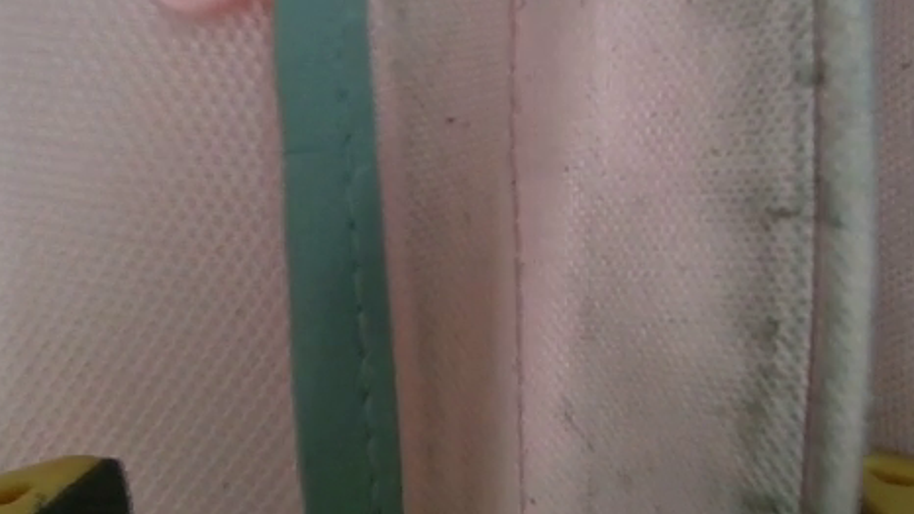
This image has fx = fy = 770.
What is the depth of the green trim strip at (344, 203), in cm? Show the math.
Actual size ≈ 1.1 cm
Endpoints: (285, 207), (379, 201)
Size in pixels = √((379 − 285)² + (207 − 201)²) = 94 px
Distance = focal length × actual size ÷ size in pixels = 770 × 1.1 ÷ 94 = 9.0 cm
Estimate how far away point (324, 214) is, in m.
0.089
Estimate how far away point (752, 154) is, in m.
0.075
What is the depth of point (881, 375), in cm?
8.3
